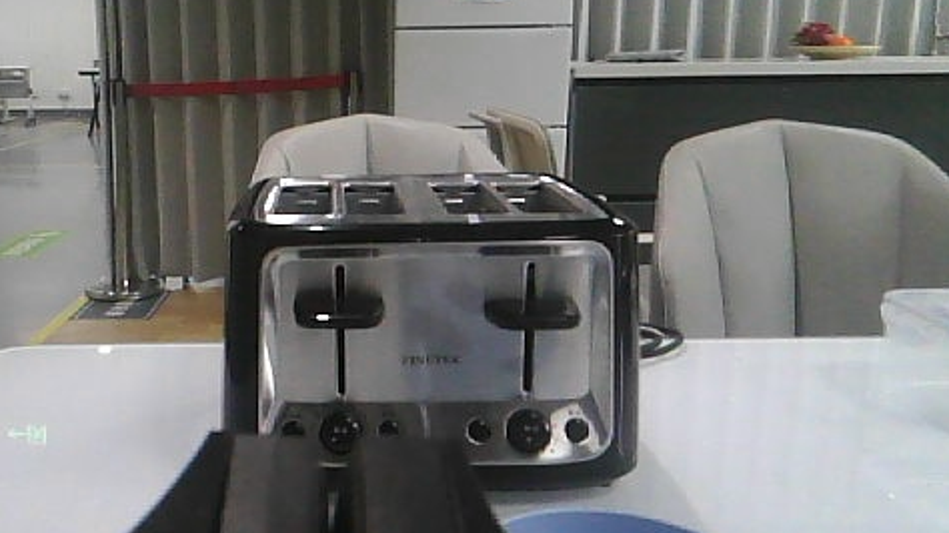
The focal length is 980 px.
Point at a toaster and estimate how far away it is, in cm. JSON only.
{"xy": [447, 305], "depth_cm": 59.6}
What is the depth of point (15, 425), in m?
0.757
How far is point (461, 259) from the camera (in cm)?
58.9
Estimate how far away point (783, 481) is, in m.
0.644
